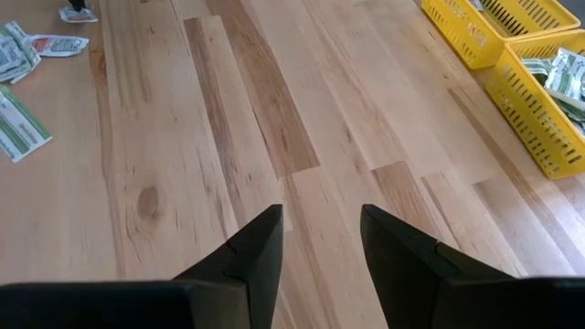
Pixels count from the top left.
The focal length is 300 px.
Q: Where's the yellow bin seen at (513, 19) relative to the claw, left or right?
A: The yellow bin seen at (513, 19)? right.
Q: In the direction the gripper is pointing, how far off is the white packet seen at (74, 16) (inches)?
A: Estimated 10.9 in.
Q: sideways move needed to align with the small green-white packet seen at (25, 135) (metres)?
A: 0.258 m left or so.
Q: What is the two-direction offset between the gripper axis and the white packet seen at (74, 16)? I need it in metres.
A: The gripper should go 0.270 m left and 0.098 m up.
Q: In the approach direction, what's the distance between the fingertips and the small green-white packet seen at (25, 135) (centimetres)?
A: 15.9 cm in the pointing direction.
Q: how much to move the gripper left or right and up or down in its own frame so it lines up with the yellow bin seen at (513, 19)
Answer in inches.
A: The in-plane displacement from the gripper axis to the yellow bin seen at (513, 19) amounts to 10.5 in right and 3.9 in up.
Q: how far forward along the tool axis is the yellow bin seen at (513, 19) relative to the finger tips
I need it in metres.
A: 0.330 m or so.
